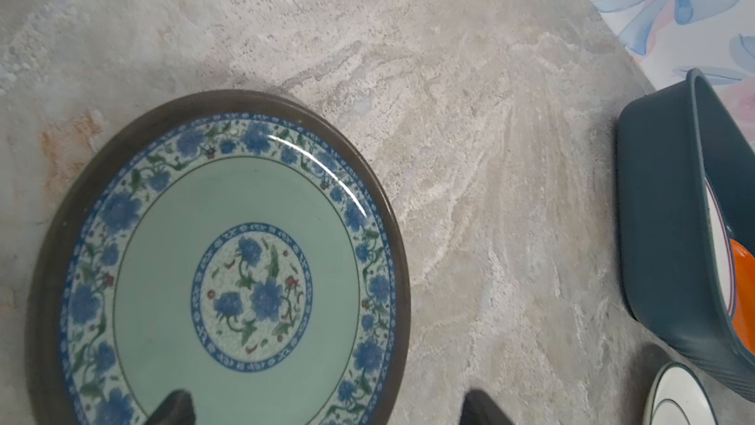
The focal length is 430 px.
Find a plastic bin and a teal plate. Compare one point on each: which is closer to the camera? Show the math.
Plastic bin: pixel (680, 138), depth ≈ 36.9 cm
Teal plate: pixel (220, 280), depth ≈ 16.9 cm
Compare the depths: 16.9 < 36.9
Answer: teal plate
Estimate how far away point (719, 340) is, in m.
0.321
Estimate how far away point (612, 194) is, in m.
0.411
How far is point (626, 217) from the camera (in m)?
0.388
